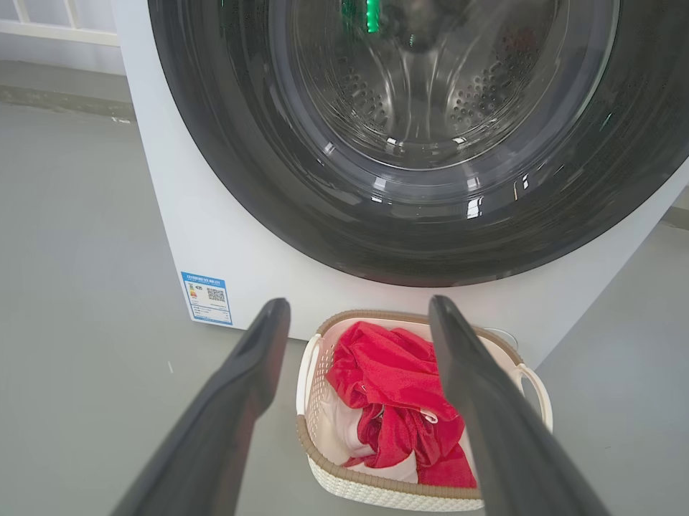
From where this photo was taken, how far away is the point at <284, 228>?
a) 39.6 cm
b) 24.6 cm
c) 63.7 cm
a
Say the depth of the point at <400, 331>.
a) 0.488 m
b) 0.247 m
a
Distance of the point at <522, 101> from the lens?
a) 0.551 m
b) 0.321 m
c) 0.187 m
b
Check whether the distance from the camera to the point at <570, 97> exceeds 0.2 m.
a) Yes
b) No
a
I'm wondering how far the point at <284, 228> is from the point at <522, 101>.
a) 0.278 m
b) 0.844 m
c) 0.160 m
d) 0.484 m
a
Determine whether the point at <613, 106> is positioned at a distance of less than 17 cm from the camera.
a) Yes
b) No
b
